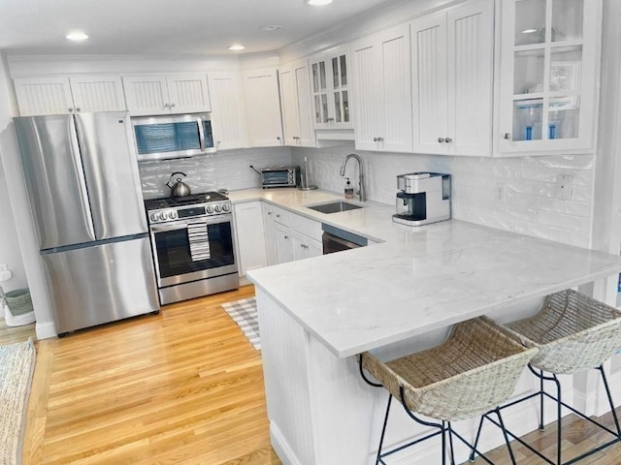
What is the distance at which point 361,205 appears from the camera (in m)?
4.01

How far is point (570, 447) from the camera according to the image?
2223 mm

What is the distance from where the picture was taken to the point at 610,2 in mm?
1966

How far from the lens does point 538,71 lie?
218 cm

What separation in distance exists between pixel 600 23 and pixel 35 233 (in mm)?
4014

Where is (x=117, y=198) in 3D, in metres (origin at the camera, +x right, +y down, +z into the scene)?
(-1.64, -0.29, 3.96)

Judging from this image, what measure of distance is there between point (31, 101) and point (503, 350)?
4.18 meters

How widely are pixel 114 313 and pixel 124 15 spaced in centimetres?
247

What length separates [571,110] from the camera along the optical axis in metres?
2.14

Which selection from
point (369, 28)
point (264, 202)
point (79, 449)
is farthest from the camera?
point (264, 202)

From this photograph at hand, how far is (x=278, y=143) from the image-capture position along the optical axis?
4.93 metres

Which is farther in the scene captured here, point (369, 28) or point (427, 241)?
point (369, 28)

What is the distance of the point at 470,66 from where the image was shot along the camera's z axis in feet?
8.06

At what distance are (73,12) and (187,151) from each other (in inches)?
76.3

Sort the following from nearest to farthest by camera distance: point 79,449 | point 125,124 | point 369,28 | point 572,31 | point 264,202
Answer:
point 572,31
point 79,449
point 369,28
point 125,124
point 264,202

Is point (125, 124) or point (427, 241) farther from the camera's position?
point (125, 124)

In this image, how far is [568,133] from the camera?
2160 mm

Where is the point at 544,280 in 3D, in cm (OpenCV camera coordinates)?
(97, 20, 192)

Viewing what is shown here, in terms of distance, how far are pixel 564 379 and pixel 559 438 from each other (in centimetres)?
47

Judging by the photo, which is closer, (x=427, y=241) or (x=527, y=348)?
(x=527, y=348)

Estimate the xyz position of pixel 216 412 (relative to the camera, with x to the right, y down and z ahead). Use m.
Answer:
(-0.55, 1.06, 2.75)

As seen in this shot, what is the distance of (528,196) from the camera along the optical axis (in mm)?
2559

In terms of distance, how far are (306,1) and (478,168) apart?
1466 mm
